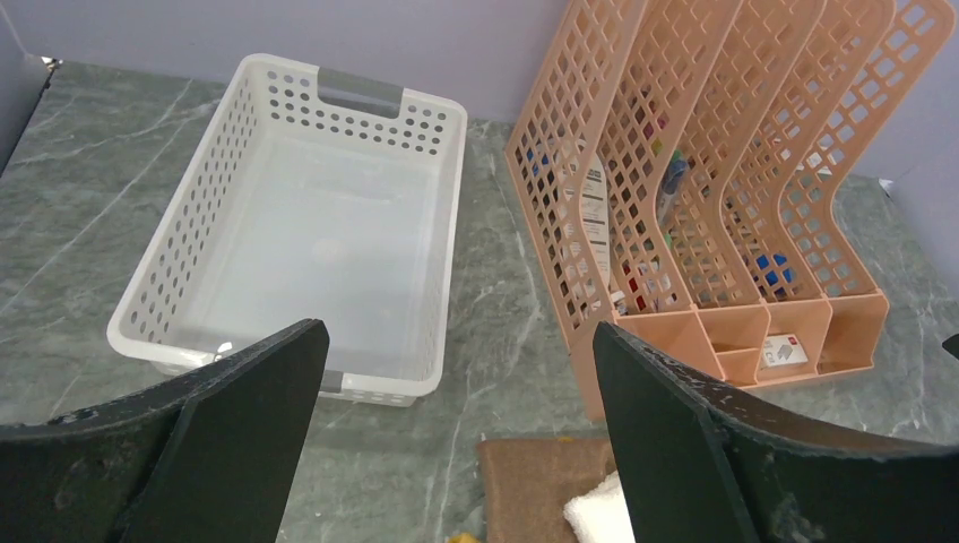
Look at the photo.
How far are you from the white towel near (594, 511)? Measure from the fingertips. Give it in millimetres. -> 252 millimetres
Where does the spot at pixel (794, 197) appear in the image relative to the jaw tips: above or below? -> Above
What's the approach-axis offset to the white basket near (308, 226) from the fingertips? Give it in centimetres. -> 24.5 centimetres
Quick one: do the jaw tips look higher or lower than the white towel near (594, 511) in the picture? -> Higher
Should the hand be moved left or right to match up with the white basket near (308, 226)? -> Left
